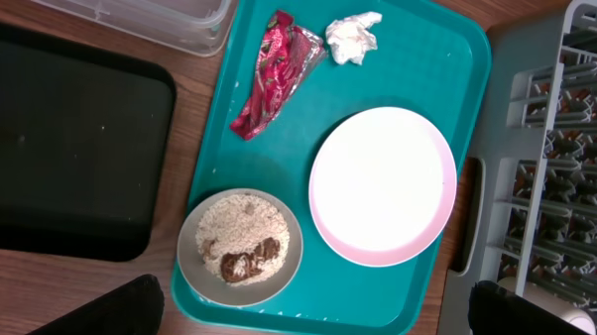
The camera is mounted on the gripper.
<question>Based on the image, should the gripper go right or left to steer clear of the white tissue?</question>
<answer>left</answer>
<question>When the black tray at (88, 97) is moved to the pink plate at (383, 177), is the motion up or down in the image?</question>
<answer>down</answer>
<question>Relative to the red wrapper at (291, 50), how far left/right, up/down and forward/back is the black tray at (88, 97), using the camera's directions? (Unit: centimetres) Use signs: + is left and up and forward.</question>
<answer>(19.3, -5.4, -2.2)</answer>
